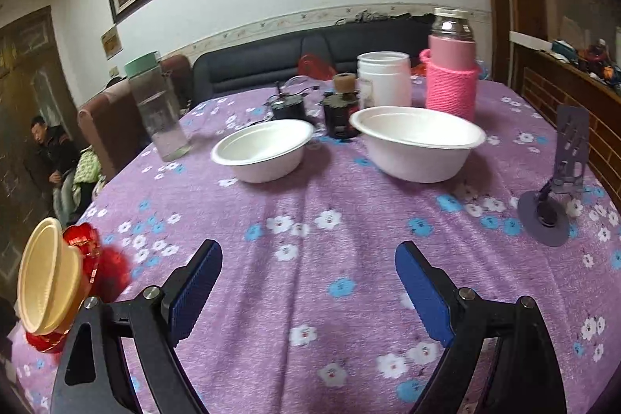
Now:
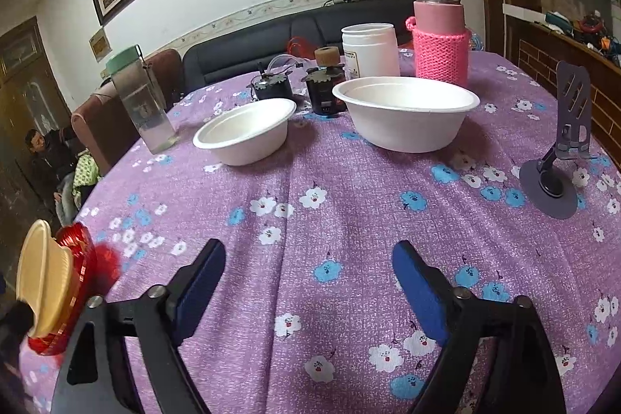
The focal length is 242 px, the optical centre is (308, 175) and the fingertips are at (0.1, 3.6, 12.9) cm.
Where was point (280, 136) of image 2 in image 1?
[296, 158]
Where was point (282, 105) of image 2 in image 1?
[301, 129]
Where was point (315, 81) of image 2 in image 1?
[331, 106]
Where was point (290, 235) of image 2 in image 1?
[306, 253]
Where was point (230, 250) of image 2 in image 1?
[248, 265]
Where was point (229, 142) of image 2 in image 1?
[248, 161]
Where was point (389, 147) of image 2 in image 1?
[399, 176]
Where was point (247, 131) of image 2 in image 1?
[265, 151]
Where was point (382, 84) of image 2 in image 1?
[395, 113]
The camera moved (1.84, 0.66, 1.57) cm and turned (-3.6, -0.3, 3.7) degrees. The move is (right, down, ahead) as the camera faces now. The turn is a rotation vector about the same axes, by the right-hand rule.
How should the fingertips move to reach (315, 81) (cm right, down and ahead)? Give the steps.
Match in image 1: (331, 106)
Lens distortion: small
With the camera's turn undone = (331, 106) rotated by (3.6, 0.3, -3.7) degrees = (328, 88)
Disparity in x = 328 - 315 = 13 px
Pixels from centre = 328 - 308 = 20 px
Depth = (focal length * move right - pixels from centre * move ahead) / disparity = (242 * 1.84 - 20 * 1.57) / 13 = (445.28 - 31.4) / 13 = 413.88 / 13 = 31.8 cm
Right of the camera ~ 1.0 cm
Down from the camera ~ -13.1 cm
From the fingertips = (right, down, depth) - fingertips = (1.0, -13.1, 31.8) - (0.1, 3.6, 12.9) = (0.9, -16.7, 18.9) cm
Is that point where the fingertips would close? no
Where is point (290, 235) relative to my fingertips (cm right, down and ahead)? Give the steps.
Match in image 1: (306, 253)
Lens distortion: small
With the camera's turn undone = (306, 253) rotated by (3.6, 0.3, -3.7) degrees = (312, 236)
Disparity in x = 312 - 290 = 22 px
Pixels from centre = 312 - 308 = 4 px
Depth = (focal length * move right - pixels from centre * move ahead) / disparity = (242 * 1.84 - 4 * 1.57) / 22 = (445.28 - 6.28) / 22 = 439 / 22 = 20.0 cm
Right of the camera = (x - centre x) * depth / focal length = (290 - 308) * 20.0 / 242 = -1.5 cm
Down from the camera = (y - centre y) * depth / focal length = (235 - 175) * 20.0 / 242 = 5.0 cm
From the fingertips = (right, down, depth) - fingertips = (-1.5, 5.0, 20.0) - (0.1, 3.6, 12.9) = (-1.6, 1.4, 7.1) cm
Is that point where the fingertips would close? no
